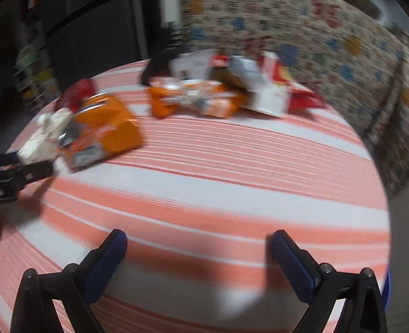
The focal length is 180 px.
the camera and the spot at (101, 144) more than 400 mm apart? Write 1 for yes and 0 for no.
0
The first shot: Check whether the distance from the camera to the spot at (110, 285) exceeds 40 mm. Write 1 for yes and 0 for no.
1
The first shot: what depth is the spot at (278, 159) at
Roughly 175 mm.
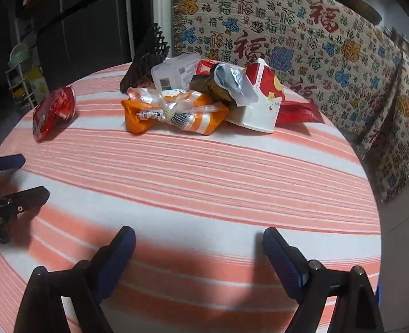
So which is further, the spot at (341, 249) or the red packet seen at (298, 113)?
The red packet seen at (298, 113) is the farther one.
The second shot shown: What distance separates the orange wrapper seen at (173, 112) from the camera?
172 mm.
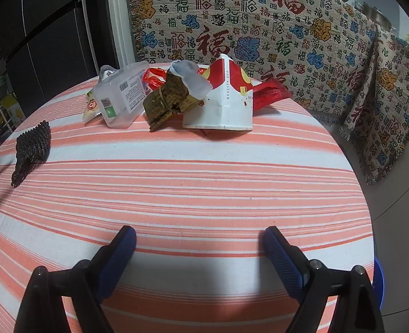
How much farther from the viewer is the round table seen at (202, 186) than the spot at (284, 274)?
69 mm farther.
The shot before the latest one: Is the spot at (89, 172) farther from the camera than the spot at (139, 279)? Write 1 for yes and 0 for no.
1
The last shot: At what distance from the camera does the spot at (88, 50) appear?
Depth: 480 mm.
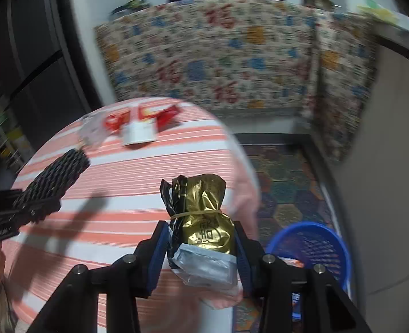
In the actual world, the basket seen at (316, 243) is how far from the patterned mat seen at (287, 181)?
438 mm
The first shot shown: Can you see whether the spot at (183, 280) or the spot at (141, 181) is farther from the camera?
The spot at (141, 181).
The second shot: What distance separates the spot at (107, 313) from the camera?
It's about 73 mm away.
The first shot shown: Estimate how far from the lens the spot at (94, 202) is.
Maybe 138 mm.
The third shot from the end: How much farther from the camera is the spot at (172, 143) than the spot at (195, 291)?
Looks like 86 mm.
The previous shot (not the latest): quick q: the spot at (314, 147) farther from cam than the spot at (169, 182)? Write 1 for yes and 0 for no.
1
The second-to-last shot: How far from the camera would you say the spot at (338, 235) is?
The camera is 114 mm from the spot at (338, 235).
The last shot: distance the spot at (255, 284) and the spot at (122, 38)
They're about 884 mm apart.
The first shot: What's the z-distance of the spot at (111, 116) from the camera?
Somewhere near 148 mm.
